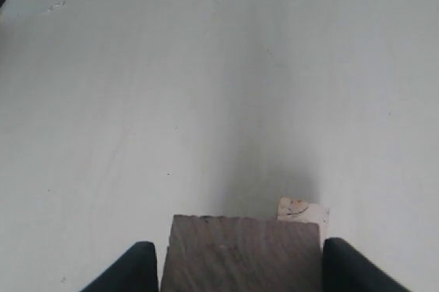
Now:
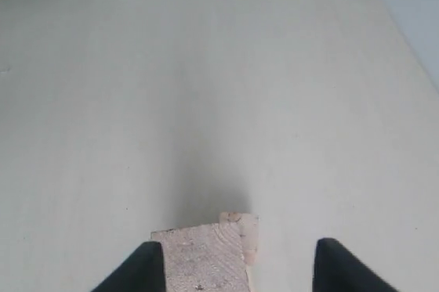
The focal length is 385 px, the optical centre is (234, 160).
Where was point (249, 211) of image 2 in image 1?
[318, 201]
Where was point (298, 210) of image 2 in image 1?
[381, 211]
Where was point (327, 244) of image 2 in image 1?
on the gripper
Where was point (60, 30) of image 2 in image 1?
out of view
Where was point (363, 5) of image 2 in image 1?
out of view
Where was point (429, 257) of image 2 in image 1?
out of view
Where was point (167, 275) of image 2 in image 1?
out of view
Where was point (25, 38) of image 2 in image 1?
out of view
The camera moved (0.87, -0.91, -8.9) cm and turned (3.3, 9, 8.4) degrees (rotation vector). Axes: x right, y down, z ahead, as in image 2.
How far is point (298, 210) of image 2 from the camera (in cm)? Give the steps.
In image 1: (381, 211)
Lens distortion: small
Corrected for the turn = (381, 211) rotated by (-3.3, -9, -8.4) degrees = (323, 214)
Disparity in x = 323 − 298 = 25 px
Pixels from centre = 323 − 234 = 89 px
Depth = (focal length × move right − pixels from centre × move ahead) / disparity = (385 × 0.87 − 89 × (-8.9)) / 25 = (334.95 − (-792.1)) / 25 = 1127.05 / 25 = 45.1 cm
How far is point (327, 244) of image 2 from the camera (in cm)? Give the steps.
In image 1: it moves with the camera, so can't triangulate
Estimated depth ≈ 11.1 cm
